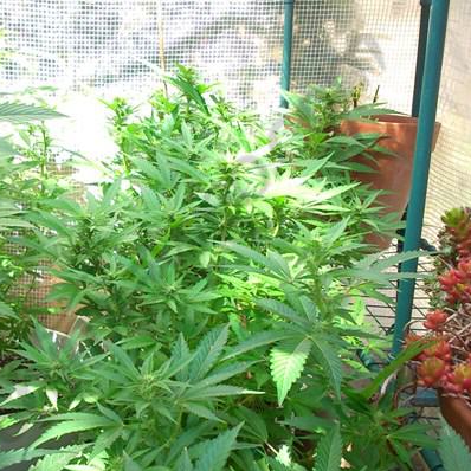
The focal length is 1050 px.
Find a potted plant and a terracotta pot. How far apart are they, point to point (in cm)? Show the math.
Potted plant: pixel (373, 141), depth ≈ 161.7 cm
Terracotta pot: pixel (388, 163), depth ≈ 166.2 cm
Difference in the image plane ≈ 4.6 cm
Depth difference = 166.2 - 161.7 = 4.5 cm
Straight-line distance = √(difference in the image plane² + depth difference²) = √(4.6² + 4.5²) = 6.4 cm
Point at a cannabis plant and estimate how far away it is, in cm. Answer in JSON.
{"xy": [208, 299], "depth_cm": 119.4}
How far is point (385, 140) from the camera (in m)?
1.657
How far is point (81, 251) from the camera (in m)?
1.254
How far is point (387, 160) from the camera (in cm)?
166.1
